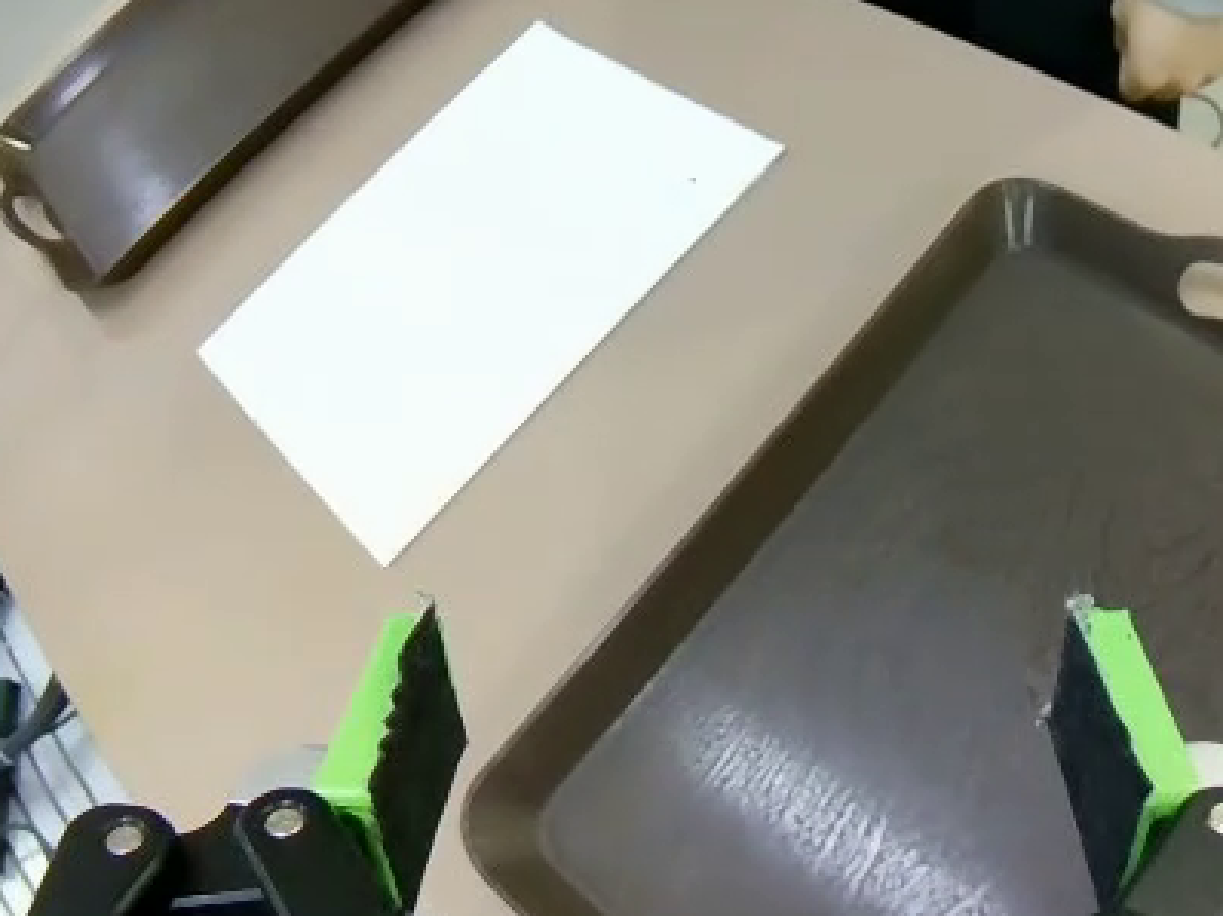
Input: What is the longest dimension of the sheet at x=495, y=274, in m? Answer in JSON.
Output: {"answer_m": 0.295}
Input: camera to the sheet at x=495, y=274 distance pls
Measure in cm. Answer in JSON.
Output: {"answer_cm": 58.2}
